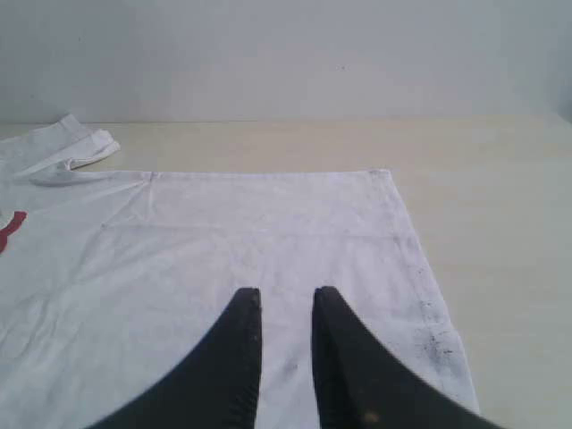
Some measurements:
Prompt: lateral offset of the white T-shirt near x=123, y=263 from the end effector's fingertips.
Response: 14.6 cm left

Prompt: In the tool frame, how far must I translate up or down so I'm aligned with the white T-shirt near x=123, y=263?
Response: 12.4 cm down

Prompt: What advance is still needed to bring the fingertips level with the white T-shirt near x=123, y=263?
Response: 26.0 cm

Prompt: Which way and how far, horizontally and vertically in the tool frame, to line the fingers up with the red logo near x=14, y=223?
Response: 27.5 cm left and 11.1 cm down

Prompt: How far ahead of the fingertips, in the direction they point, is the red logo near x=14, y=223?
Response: 32.1 cm

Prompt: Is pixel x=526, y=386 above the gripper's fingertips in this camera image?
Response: no

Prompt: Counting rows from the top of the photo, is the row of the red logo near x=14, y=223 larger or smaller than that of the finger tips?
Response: smaller

